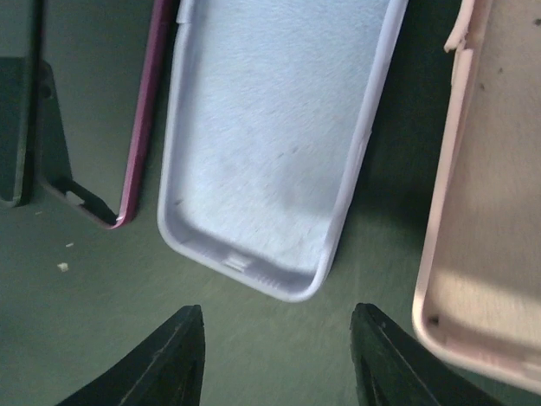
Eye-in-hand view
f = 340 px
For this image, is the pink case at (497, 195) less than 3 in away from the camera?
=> no
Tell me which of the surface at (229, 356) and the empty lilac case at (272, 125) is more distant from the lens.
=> The surface at (229, 356) is farther.
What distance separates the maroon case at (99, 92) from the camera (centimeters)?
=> I'd estimate 15.5 cm.
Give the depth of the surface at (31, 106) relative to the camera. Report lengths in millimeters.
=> 182 mm, roughly.
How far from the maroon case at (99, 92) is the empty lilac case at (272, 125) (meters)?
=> I get 0.088 m.
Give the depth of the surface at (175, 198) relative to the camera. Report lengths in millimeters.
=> Approximately 151 mm.
